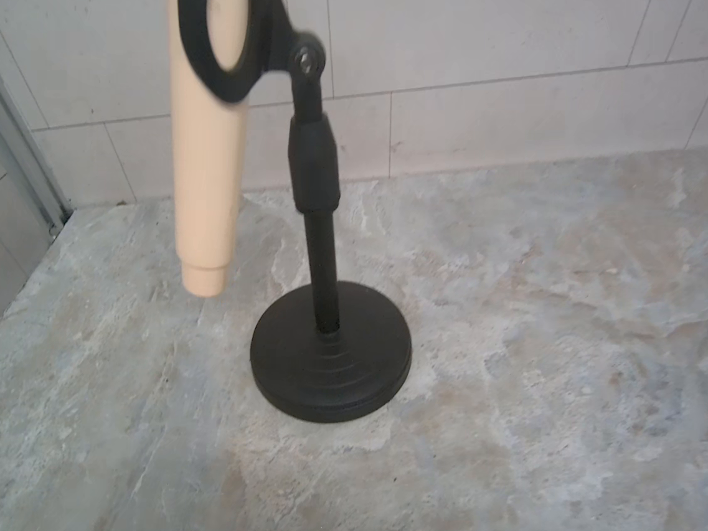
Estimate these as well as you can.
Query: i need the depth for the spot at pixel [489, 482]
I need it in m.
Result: 0.209 m.
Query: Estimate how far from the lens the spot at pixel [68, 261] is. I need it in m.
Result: 0.375 m.
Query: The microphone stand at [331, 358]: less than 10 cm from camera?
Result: No.
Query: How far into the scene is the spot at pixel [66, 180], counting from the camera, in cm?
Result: 45.6 cm.
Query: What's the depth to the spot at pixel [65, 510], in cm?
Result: 20.5 cm.
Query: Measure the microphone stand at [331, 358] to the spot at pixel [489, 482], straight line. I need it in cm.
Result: 11.0 cm.
